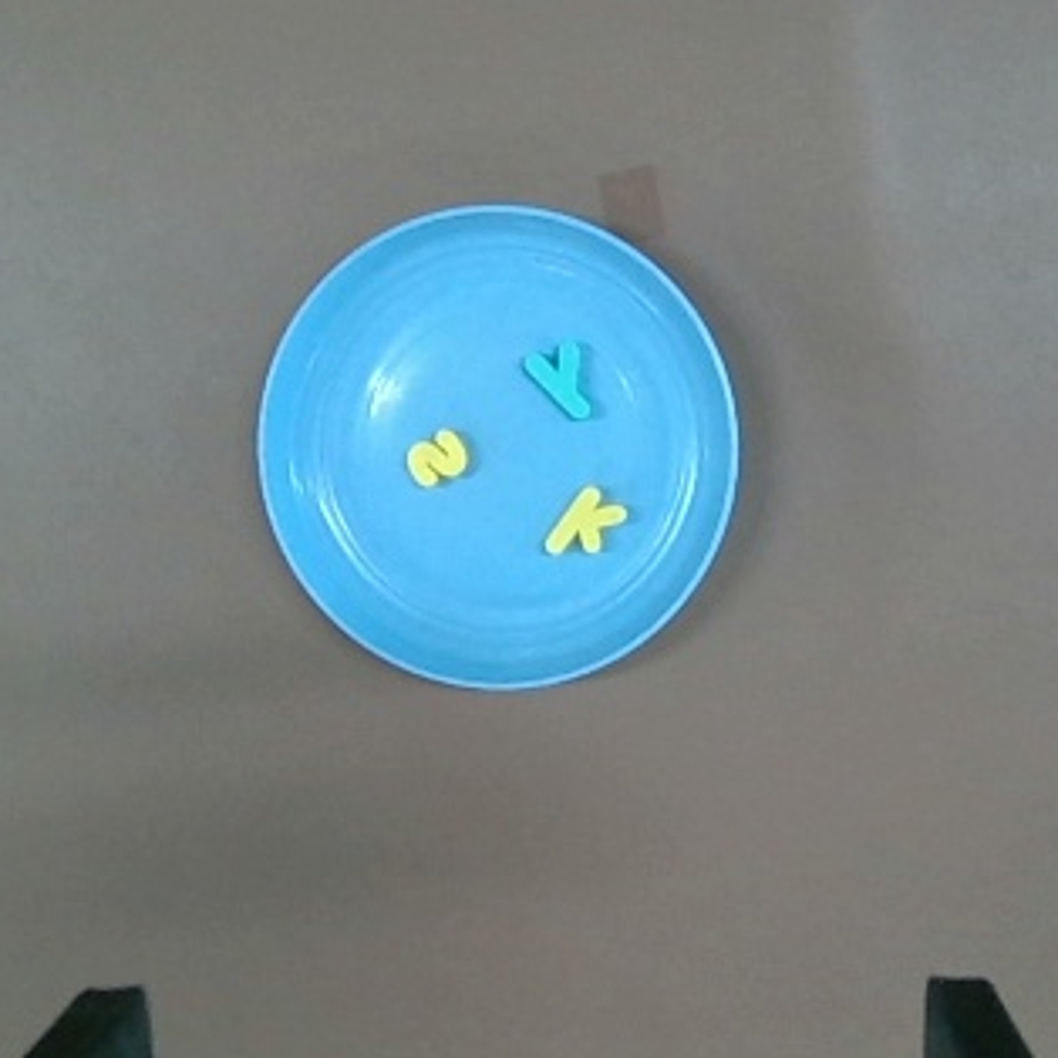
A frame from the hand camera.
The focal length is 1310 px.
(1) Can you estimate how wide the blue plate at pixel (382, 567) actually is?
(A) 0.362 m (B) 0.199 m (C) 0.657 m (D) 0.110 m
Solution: B
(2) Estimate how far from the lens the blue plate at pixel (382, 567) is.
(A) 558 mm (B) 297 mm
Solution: A
